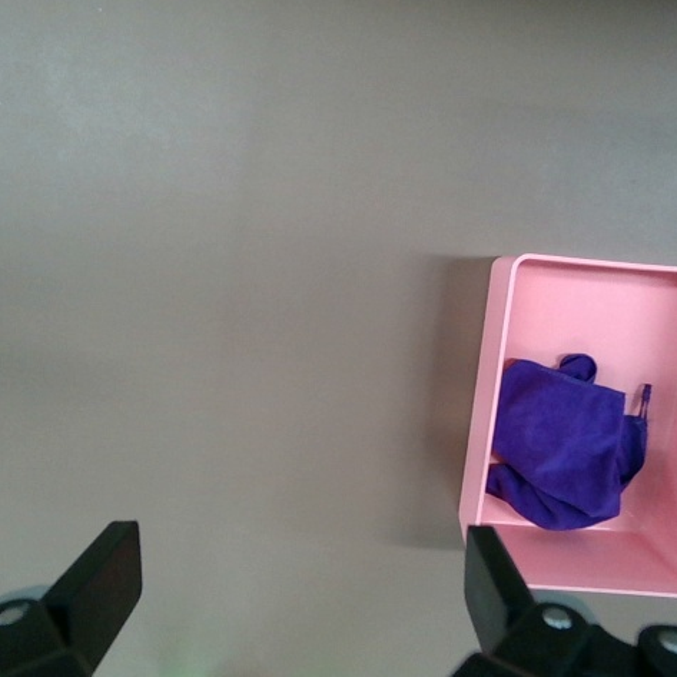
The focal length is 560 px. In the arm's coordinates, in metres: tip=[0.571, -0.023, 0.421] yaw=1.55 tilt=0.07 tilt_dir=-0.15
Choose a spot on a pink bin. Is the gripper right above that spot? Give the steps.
Pink bin: at (493, 405)
Spot straight below the gripper: (335, 317)
Gap right in the image ≈ 0.149 m
Gap up in the image ≈ -0.074 m
Image right, in the arm's axes = (cos(yaw), sin(yaw)) = (cos(1.55), sin(1.55)) = (0.021, 1.000)
Image up, in the arm's axes = (-sin(yaw), cos(yaw)) = (-1.000, 0.021)
Move = gap right × image right + gap up × image up = 0.149 × (0.021, 1.000) + (-0.074) × (-1.000, 0.021) = (0.077, 0.147) m
New position = tip + move = (0.571, -0.023) + (0.077, 0.147) = (0.648, 0.124) m
Distance to move = √(0.077² + 0.147²) = 0.166 m
Lined up (within 0.02 m)? 0.166 ≥ 0.02, so no
